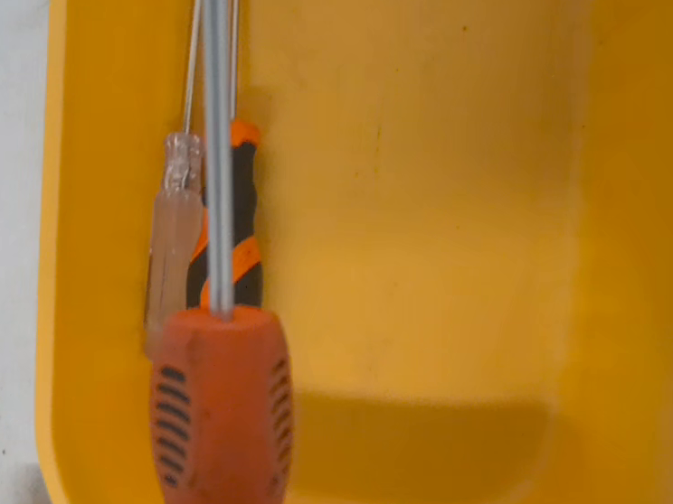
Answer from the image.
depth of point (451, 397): 20.7 cm
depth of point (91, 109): 16.8 cm
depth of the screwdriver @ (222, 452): 7.5 cm
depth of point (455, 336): 20.8 cm
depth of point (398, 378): 20.8 cm
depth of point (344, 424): 20.8 cm
